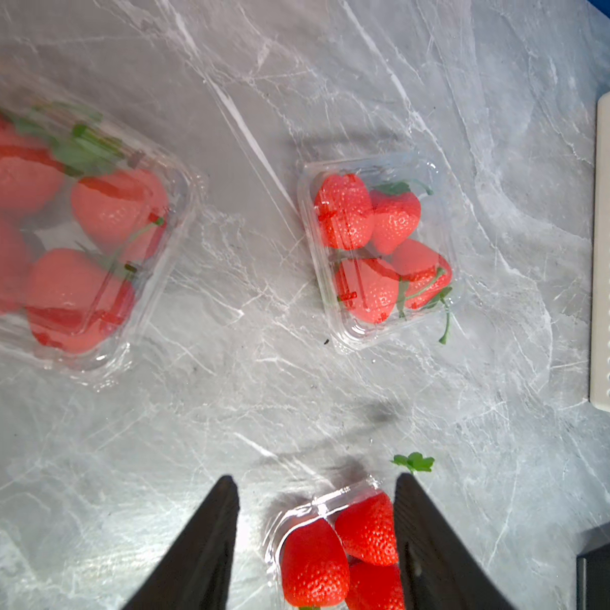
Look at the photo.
**How do I get my jaws over to the open container near (336, 544)? Need all three directions.**
1.0cm to the right, 12.7cm down and 5.8cm forward

